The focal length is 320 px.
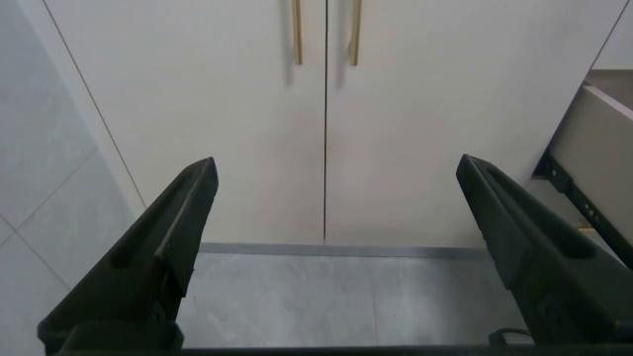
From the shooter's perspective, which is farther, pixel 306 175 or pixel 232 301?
pixel 232 301

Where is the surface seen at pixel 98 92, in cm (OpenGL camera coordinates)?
(-34.2, 14.2, -50.0)

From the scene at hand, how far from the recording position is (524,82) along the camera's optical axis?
467mm

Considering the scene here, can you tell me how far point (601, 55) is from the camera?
437 millimetres

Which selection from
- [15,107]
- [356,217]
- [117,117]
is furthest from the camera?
[356,217]

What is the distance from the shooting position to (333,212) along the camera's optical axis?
0.67 meters

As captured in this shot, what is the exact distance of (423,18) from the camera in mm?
416

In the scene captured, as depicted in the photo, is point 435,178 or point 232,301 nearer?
point 435,178

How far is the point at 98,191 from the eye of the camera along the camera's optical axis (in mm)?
582

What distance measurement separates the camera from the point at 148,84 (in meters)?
0.49

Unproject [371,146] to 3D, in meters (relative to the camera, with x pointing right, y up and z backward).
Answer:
(0.096, 0.062, -0.556)

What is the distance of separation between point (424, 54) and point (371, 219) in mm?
346

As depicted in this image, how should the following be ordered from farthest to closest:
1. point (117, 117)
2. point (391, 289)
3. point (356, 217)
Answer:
point (391, 289) → point (356, 217) → point (117, 117)

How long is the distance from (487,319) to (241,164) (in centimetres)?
63.3

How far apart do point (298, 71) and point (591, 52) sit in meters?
0.41

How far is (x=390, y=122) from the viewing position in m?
0.52

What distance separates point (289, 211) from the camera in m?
0.67

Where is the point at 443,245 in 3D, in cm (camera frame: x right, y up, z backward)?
(28.8, -14.2, -72.4)

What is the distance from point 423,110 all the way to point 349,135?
0.12 meters

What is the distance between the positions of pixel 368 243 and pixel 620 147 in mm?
462

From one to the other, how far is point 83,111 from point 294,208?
1.325 feet

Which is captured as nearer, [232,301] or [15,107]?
[15,107]

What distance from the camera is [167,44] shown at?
0.45 metres
